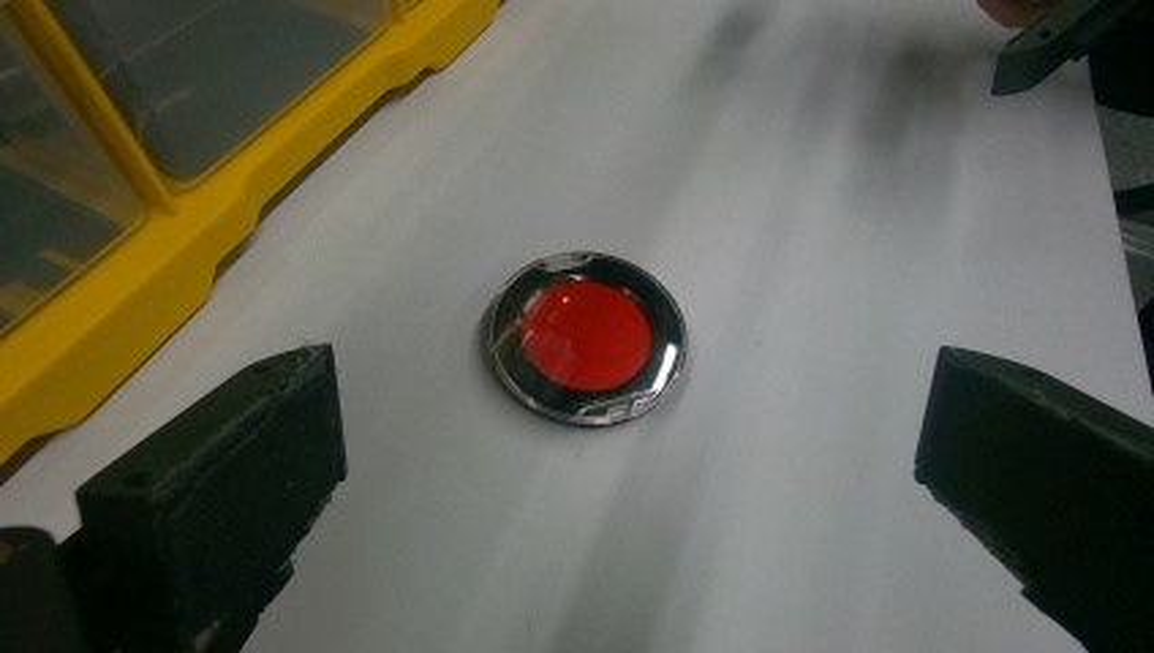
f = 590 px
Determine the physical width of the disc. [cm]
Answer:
6.3
